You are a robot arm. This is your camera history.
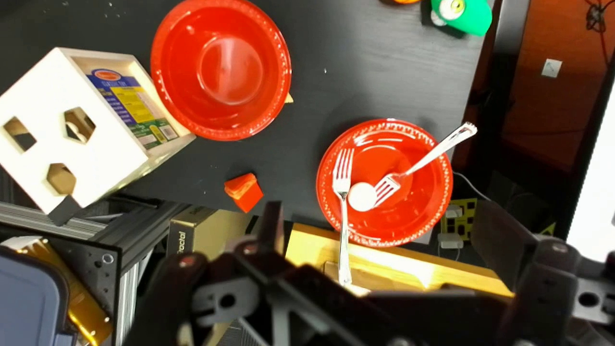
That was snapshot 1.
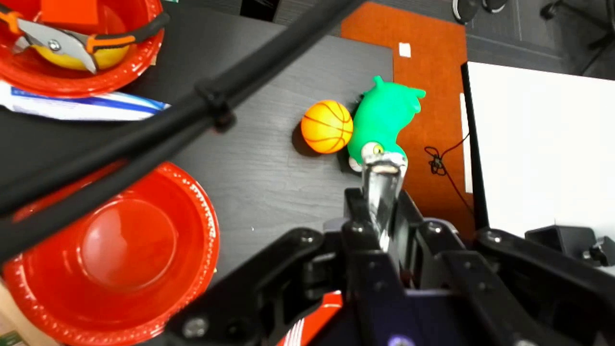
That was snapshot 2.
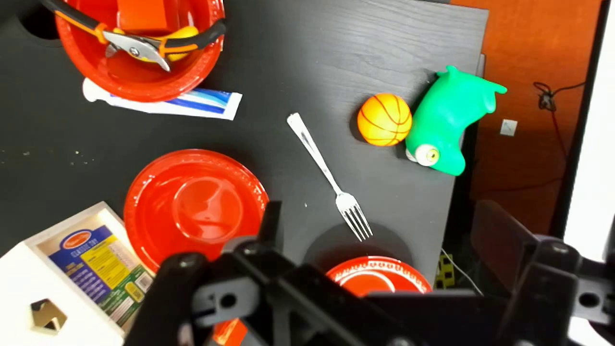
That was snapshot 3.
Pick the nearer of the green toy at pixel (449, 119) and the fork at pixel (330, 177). The green toy
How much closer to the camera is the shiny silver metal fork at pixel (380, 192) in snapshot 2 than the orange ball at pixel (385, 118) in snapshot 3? 24.6 centimeters
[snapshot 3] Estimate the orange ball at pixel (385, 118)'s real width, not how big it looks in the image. Around 6.3 centimeters
